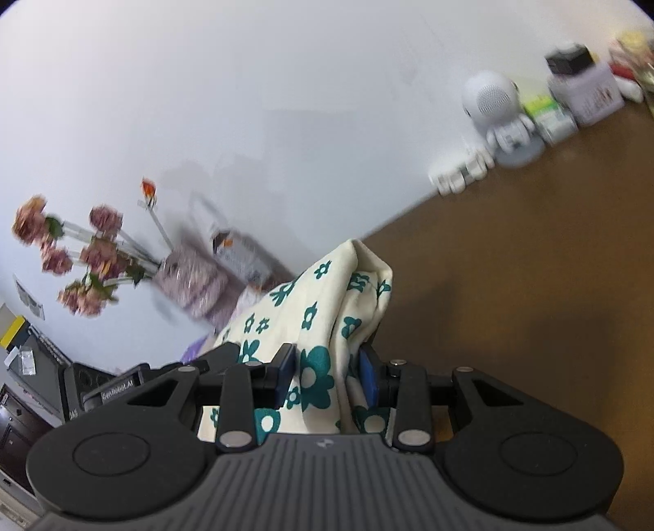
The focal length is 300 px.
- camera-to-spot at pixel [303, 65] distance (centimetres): 37.6
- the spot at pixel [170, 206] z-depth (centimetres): 60.6
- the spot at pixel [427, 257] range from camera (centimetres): 37.0
